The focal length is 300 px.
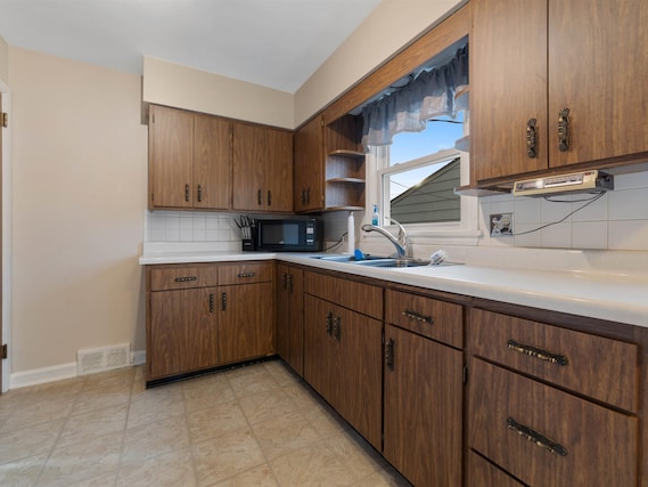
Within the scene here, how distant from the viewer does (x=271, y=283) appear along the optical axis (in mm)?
2479

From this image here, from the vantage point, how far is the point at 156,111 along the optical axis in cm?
237

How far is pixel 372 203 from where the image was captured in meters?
2.40

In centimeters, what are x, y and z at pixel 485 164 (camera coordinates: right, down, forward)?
(66, -32, 123)

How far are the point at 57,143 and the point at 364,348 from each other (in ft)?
8.72

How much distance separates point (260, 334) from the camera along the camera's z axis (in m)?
2.44

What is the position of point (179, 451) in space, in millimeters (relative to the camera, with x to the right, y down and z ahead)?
(-711, 1021, 1505)

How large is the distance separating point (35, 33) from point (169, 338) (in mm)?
2222

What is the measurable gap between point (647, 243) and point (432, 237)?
93 cm

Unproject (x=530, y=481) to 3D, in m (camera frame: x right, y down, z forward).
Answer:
(0.55, 0.63, 0.80)

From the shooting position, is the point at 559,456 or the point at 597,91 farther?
the point at 597,91

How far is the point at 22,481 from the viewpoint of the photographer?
1.31 metres

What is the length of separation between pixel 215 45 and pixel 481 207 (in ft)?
6.86

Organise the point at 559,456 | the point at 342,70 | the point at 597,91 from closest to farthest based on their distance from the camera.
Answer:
1. the point at 559,456
2. the point at 597,91
3. the point at 342,70

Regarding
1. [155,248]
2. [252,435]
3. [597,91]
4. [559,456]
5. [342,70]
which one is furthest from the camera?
[155,248]

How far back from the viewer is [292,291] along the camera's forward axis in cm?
219

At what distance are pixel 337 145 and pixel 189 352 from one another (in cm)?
193

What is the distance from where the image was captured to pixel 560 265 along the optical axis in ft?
3.93

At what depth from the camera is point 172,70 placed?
7.85 ft

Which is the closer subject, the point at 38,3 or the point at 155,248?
the point at 38,3

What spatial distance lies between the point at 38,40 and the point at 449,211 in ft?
9.87

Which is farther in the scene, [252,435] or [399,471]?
[252,435]

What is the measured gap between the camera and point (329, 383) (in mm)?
1703
